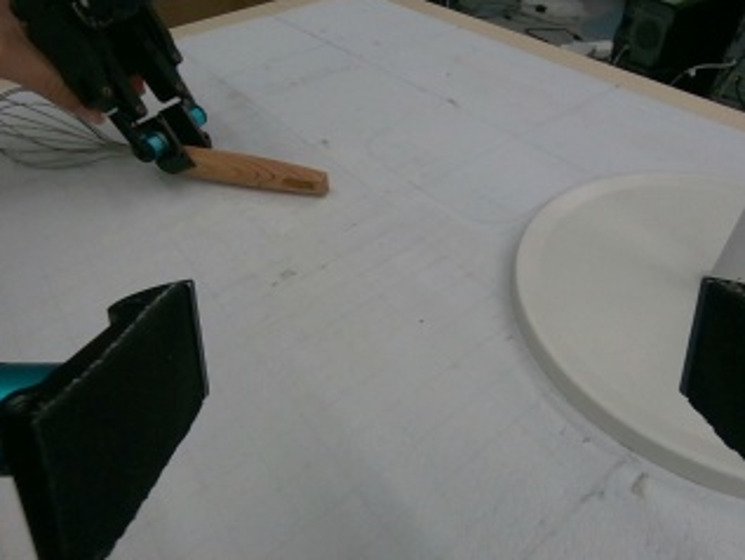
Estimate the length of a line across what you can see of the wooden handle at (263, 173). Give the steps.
True size: about 9.6 cm
Opposite edges: (193, 162), (328, 184)
Size in the image = sqrt((328 - 193)^2 + (184 - 162)^2) = 137 px
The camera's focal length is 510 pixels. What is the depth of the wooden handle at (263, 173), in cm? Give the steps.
Distance = focal length * true size / size in the image = 510 * 9.6 / 137 = 35.7 cm
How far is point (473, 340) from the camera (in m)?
0.252
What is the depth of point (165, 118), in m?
0.342
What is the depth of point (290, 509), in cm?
19.8
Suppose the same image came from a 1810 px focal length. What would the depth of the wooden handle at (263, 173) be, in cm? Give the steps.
Distance = focal length * true size / size in the image = 1810 * 9.6 / 137 = 126.8 cm
